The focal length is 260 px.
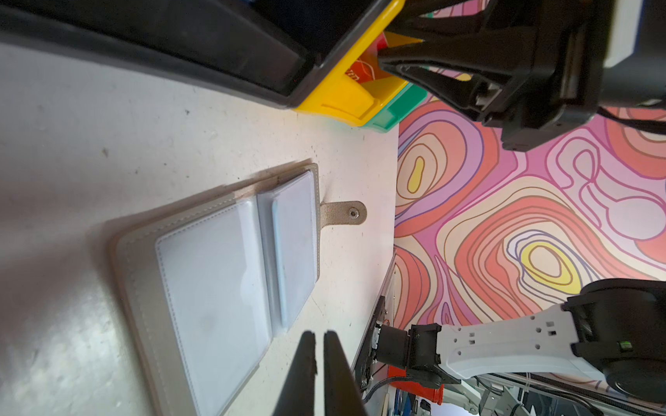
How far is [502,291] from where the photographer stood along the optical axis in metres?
0.713

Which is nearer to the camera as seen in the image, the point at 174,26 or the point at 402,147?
the point at 174,26

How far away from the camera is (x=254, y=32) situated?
0.265 feet

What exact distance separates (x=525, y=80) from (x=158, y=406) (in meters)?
0.216

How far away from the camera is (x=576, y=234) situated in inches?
24.48

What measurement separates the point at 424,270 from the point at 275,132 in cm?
71.0

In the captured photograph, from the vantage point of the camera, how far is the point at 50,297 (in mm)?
72

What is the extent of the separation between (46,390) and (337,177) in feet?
0.790

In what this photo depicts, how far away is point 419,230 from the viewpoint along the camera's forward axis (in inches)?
29.53

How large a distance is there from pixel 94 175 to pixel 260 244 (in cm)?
8.6

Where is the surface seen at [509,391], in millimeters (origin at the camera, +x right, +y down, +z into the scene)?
(519, 504, 816)

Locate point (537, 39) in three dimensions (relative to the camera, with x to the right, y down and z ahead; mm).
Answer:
(95, -74, 125)

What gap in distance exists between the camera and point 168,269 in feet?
0.337

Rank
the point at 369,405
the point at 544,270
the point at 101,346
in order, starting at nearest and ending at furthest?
the point at 101,346, the point at 369,405, the point at 544,270

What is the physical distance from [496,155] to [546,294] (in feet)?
1.139

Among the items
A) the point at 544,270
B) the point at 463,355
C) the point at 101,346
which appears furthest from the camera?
the point at 544,270

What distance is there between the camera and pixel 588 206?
1.973 feet

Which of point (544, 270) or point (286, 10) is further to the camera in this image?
point (544, 270)

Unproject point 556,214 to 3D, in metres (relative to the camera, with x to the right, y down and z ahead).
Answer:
(0.508, 0.012, 0.626)

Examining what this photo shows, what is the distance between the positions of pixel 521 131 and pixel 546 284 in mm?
689

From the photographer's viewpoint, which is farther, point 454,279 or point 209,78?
point 454,279

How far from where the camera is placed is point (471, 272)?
2.389 feet

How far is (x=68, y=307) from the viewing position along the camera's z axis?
0.077 metres
